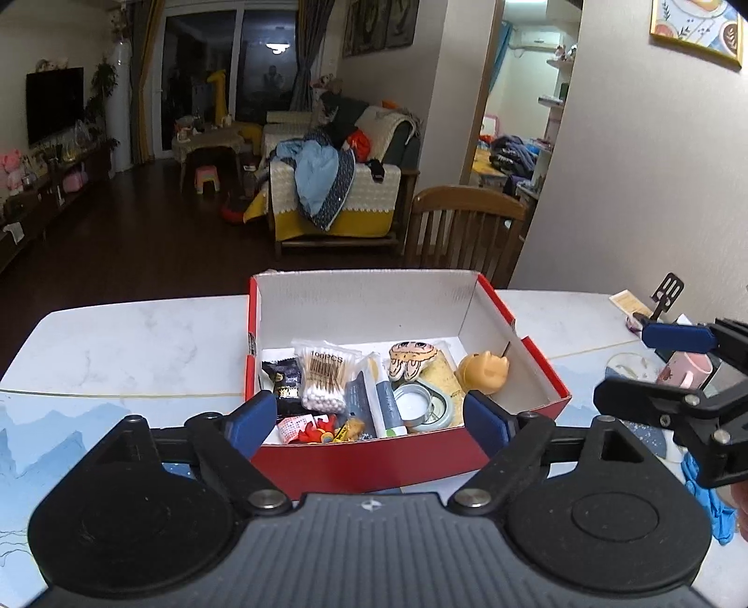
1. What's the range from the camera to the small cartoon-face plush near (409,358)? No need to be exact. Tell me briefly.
It's roughly 35 cm from the lens.
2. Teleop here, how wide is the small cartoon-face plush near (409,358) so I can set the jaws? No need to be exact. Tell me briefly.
The small cartoon-face plush near (409,358): about 4 cm.
